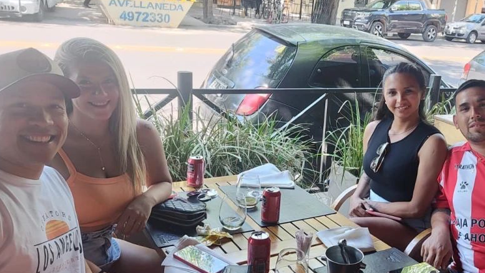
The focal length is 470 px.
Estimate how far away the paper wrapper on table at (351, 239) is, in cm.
189.5
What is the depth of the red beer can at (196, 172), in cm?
233.0
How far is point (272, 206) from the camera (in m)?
1.97
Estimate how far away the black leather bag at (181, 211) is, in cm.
193.2
